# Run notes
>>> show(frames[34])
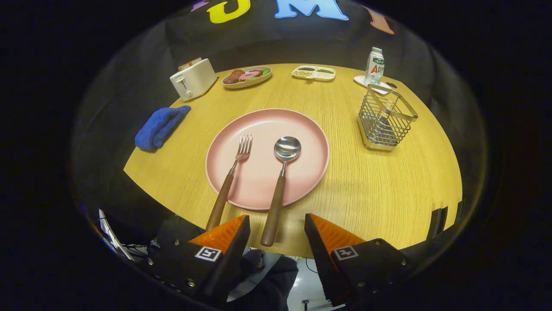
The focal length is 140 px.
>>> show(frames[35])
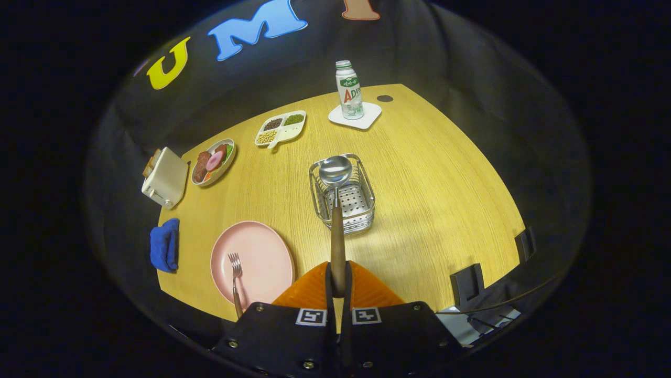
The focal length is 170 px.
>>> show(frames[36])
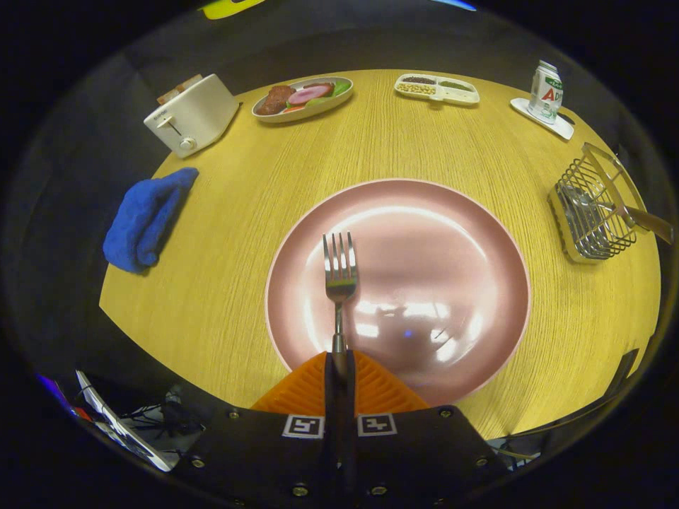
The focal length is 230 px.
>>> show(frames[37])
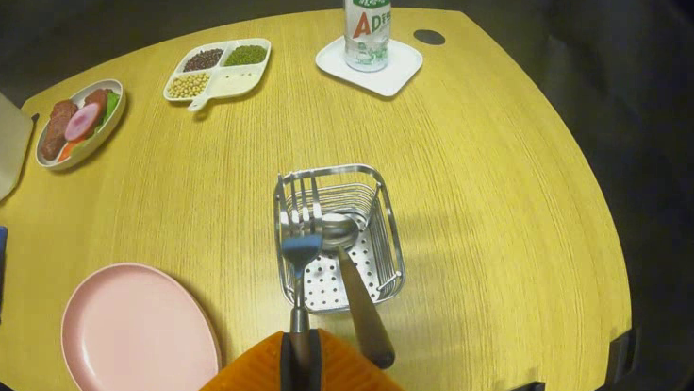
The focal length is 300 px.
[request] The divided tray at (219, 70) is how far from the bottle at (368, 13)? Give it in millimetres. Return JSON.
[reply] {"value_mm": 236}
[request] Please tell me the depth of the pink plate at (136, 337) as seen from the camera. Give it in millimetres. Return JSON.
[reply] {"value_mm": 212}
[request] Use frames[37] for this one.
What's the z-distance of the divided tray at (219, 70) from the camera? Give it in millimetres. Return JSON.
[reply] {"value_mm": 389}
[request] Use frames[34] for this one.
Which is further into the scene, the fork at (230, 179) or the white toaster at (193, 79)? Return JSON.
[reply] {"value": "white toaster"}
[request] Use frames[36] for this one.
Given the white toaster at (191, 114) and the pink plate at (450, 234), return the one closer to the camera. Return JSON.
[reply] {"value": "pink plate"}
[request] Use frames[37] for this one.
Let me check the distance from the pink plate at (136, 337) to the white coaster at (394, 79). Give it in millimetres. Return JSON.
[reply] {"value_mm": 470}
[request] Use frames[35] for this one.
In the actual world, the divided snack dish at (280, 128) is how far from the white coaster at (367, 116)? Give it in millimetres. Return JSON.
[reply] {"value_mm": 256}
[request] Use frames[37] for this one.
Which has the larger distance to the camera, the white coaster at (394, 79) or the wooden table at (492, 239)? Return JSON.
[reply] {"value": "white coaster"}
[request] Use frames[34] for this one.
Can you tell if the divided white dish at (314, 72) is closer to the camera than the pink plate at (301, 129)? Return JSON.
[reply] {"value": false}
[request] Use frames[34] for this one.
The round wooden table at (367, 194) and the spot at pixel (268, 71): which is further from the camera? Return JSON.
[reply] {"value": "spot at pixel (268, 71)"}
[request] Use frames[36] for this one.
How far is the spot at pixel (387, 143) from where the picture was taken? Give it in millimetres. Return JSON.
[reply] {"value_mm": 249}
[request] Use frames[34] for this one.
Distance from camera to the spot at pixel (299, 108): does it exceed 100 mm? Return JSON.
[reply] {"value": true}
